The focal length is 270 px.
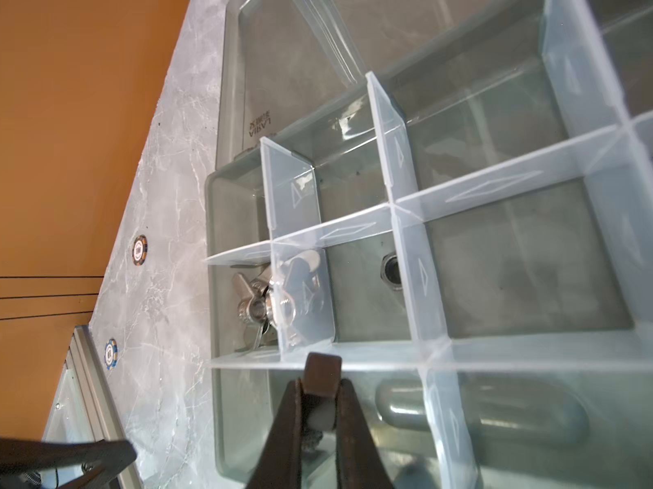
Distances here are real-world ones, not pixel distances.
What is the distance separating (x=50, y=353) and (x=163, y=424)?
0.369 metres

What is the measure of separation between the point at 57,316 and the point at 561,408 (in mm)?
680

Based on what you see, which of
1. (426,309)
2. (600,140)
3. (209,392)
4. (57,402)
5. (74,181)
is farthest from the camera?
(57,402)

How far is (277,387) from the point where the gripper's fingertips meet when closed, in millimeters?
142

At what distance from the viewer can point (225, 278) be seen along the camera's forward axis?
0.210m

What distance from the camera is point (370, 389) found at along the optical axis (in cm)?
17.7

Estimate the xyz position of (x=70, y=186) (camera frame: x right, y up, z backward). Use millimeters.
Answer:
(-400, 85, -416)

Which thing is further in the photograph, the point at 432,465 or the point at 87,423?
the point at 87,423

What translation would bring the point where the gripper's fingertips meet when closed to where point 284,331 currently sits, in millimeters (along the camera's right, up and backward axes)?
(-19, 4, -54)

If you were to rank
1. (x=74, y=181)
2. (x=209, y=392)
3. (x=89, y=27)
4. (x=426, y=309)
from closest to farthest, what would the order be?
(x=426, y=309) → (x=209, y=392) → (x=89, y=27) → (x=74, y=181)

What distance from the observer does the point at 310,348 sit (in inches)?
6.43

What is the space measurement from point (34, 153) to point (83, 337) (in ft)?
0.993

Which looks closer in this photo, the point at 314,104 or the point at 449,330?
the point at 449,330

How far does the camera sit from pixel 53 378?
20.30 inches

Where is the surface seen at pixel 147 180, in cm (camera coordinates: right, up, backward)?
(-25.6, 8.7, -38.5)

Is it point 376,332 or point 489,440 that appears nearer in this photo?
point 489,440

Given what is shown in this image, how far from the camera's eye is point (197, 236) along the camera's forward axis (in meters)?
0.304

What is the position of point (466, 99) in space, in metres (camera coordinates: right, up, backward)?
(0.080, 0.077, -0.156)

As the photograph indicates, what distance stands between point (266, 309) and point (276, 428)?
132mm

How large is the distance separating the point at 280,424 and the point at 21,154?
1.725ft

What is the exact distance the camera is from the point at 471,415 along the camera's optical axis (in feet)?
0.469

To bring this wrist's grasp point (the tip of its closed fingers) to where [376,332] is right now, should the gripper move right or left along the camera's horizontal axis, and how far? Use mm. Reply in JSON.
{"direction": "right", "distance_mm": 35}

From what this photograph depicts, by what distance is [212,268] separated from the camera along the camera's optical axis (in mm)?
203

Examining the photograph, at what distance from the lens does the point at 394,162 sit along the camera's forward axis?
5.26 inches

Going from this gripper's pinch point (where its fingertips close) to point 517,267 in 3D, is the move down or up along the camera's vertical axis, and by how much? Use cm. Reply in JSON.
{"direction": "up", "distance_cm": 3.7}

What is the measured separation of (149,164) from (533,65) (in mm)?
435

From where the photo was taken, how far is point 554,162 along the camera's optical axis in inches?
4.01
